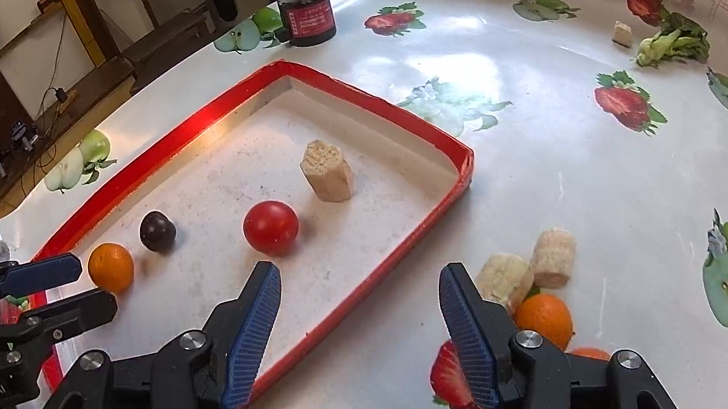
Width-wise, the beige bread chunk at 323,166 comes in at 3 centimeters.
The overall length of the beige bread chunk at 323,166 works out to 4 centimeters.
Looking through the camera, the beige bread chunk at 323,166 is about 21 centimeters away.
